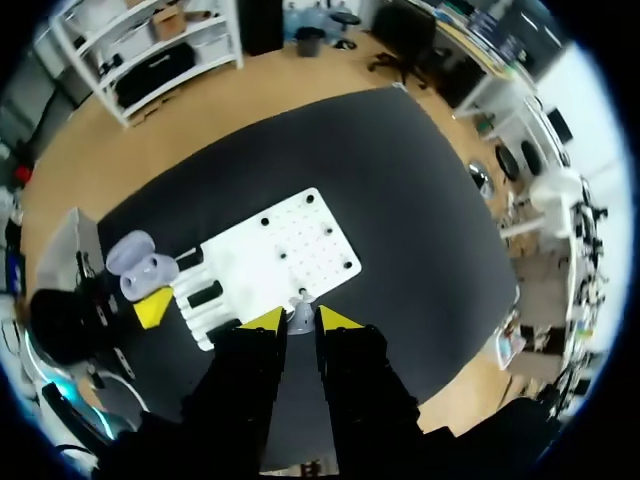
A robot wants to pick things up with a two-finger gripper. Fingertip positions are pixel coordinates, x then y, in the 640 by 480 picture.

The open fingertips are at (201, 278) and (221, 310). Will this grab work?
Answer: Yes

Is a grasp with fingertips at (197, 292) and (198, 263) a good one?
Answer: No

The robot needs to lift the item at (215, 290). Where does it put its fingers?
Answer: [[205, 282], [217, 306]]

